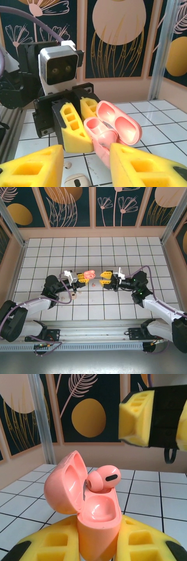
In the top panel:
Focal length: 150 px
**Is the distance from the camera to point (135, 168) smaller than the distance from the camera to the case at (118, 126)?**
Yes.

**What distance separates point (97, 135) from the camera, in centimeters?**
14.1 centimeters.

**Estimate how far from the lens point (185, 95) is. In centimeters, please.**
71.9 centimeters.

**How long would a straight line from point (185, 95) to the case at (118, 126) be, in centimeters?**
69.3 centimeters.

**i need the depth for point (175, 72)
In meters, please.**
0.768 meters.

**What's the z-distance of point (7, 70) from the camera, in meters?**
0.289 meters.

